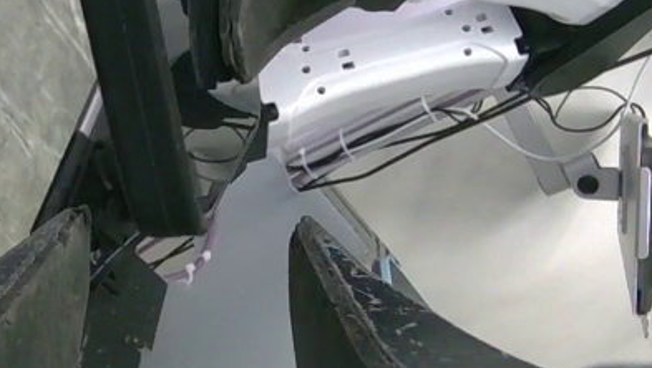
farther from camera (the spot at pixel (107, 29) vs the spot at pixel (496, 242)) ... spot at pixel (496, 242)
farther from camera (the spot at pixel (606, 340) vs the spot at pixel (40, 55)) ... spot at pixel (606, 340)
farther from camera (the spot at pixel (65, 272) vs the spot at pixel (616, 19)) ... spot at pixel (616, 19)
